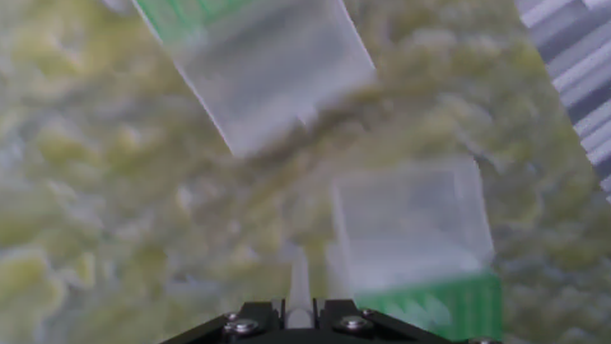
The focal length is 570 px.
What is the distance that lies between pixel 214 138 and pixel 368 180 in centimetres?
16.1

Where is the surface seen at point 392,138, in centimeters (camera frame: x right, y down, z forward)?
(8.8, -3.4, 57.7)

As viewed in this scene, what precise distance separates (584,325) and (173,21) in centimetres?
59.2

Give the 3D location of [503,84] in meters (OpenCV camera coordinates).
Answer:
(0.202, -0.089, 0.585)

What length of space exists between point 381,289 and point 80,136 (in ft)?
0.968

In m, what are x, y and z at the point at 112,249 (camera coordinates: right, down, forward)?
(-0.182, 0.072, 0.549)

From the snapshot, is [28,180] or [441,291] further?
[28,180]

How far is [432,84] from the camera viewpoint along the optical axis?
57.0 centimetres

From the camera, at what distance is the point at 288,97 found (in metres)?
0.543

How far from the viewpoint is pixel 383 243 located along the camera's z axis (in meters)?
0.605

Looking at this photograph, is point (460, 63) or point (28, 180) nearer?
point (28, 180)

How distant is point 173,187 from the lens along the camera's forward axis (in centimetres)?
54.5

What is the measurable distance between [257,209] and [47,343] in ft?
0.773

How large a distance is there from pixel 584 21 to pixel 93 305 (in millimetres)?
567

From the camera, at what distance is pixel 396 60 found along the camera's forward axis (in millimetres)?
555

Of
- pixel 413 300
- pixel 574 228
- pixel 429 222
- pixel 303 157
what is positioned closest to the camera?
pixel 413 300

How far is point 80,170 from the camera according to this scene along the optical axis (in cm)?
52.4

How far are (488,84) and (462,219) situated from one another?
5.93 inches

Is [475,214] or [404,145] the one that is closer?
[475,214]

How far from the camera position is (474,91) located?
0.580 m

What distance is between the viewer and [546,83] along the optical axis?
0.595m

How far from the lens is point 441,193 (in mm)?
604

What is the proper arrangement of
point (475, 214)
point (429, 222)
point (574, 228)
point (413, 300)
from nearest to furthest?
point (413, 300) < point (475, 214) < point (429, 222) < point (574, 228)
